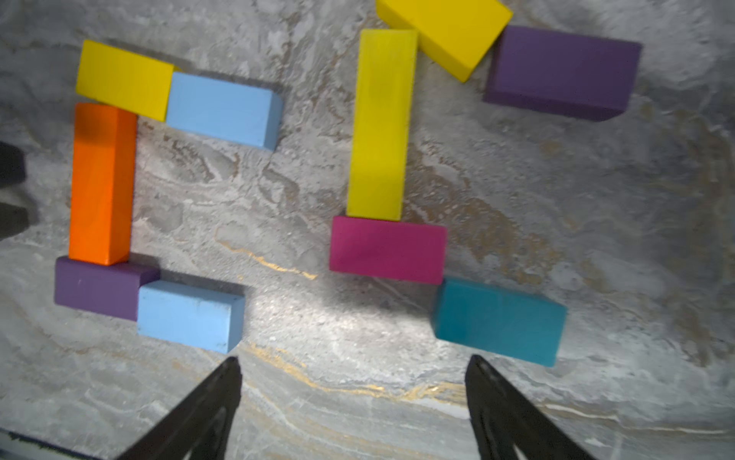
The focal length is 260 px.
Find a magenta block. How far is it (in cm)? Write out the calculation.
Pixel: (387, 248)
Endpoints: (331, 242), (445, 256)
Apparent span = √((445 - 331)² + (256 - 242)²) = 115 px
Actual span ≈ 6.0 cm
Distance from the camera = focal length × actual span / apparent span = 260 × 6.0 / 115 = 13.6 cm
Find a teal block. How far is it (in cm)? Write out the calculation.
Pixel: (498, 320)
Endpoints: (489, 351), (505, 288)
Apparent span = √((505 - 489)² + (351 - 288)²) = 65 px
Actual span ≈ 3.1 cm
Distance from the camera = focal length × actual span / apparent span = 260 × 3.1 / 65 = 12.4 cm
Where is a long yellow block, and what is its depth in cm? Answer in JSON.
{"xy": [380, 124], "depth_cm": 13.3}
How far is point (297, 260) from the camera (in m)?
0.16
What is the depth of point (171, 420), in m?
0.07
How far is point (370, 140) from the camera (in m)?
0.13
